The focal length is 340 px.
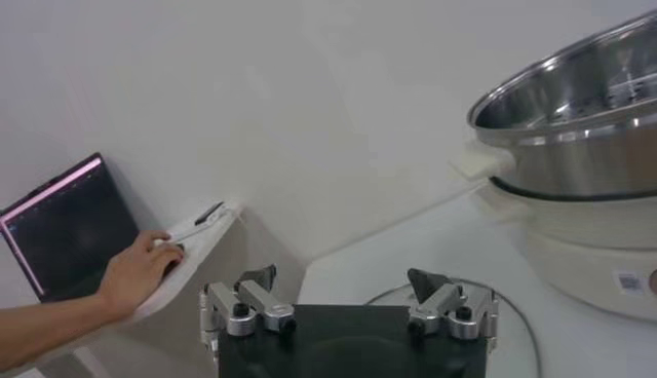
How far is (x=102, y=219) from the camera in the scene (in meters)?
0.795

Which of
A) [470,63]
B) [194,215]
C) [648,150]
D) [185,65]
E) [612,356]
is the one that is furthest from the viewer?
[194,215]

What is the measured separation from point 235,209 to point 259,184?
7.4cm

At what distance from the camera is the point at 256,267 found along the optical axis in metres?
0.820

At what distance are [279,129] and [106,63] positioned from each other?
15.52 inches

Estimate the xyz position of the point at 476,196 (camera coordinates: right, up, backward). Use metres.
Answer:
(0.181, -0.003, -0.413)

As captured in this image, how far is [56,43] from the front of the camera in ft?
2.325

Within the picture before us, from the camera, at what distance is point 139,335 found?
906 mm

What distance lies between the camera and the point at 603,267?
0.314 m

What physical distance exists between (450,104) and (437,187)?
16.8 centimetres

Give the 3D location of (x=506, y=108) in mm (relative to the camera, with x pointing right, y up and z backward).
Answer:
(240, 116, -454)

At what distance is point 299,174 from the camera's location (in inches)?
28.89

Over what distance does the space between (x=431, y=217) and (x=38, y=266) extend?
37.80 inches

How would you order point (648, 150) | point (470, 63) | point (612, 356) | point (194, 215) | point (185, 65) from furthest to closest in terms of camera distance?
1. point (194, 215)
2. point (185, 65)
3. point (470, 63)
4. point (612, 356)
5. point (648, 150)

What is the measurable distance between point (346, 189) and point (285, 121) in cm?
19.1

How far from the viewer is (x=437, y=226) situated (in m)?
0.647

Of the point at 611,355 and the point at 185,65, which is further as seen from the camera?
the point at 185,65

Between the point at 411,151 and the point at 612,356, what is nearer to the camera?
the point at 612,356

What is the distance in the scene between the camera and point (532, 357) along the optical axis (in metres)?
0.343

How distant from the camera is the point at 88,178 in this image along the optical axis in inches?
30.91

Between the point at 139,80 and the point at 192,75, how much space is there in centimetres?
12.2

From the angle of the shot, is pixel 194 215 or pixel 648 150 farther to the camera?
pixel 194 215

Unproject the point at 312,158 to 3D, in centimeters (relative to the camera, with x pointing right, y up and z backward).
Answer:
(-3.4, 7.6, -71.9)
